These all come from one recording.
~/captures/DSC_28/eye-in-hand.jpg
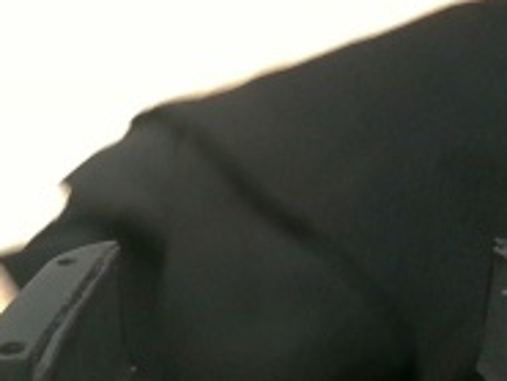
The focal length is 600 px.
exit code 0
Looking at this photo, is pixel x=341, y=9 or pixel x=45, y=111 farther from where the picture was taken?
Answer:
The farther one is pixel x=341, y=9.
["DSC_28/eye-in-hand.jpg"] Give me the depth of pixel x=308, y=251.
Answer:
Its depth is about 7.9 in.
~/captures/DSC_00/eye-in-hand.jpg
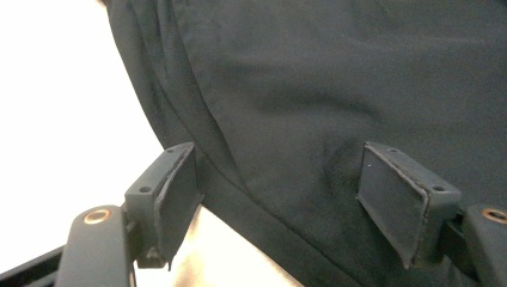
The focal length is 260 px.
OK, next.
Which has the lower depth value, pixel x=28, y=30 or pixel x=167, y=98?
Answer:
Pixel x=167, y=98 sits closer.
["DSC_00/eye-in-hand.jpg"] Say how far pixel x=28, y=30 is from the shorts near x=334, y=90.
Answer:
It comes to 7.8 in.
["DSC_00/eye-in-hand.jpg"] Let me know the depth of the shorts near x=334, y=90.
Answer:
The camera is 5.1 in from the shorts near x=334, y=90.
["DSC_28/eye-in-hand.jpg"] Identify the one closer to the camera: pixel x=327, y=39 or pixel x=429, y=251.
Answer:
Pixel x=429, y=251 is the nearer one.
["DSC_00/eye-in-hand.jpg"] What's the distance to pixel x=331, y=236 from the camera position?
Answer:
3.6 in, roughly.
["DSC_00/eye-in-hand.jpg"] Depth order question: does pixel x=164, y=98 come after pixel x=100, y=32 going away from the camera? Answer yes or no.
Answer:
no
